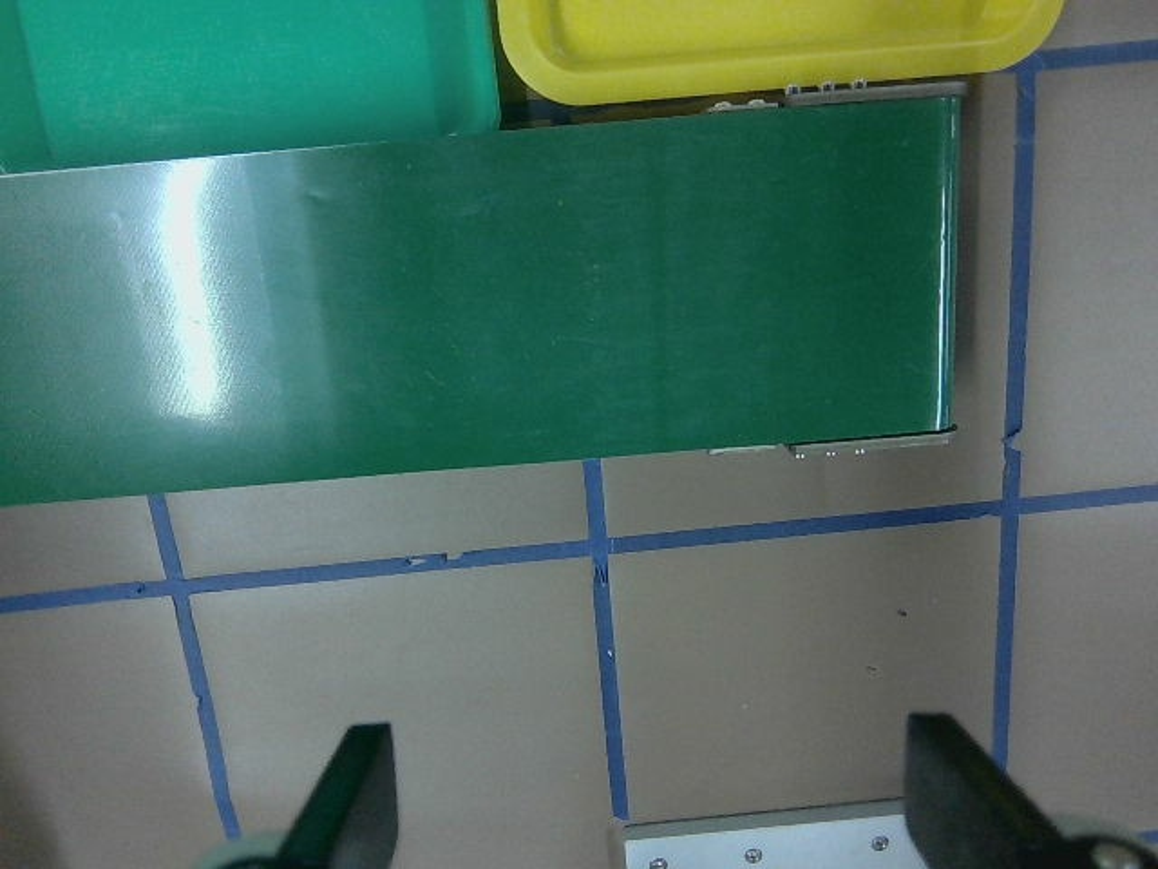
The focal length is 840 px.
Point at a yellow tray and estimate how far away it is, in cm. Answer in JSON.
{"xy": [585, 53], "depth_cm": 41.5}
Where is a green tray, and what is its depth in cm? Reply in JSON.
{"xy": [105, 80], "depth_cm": 41.6}
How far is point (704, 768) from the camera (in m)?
0.526
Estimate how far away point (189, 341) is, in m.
0.382
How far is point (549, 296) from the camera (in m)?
0.379
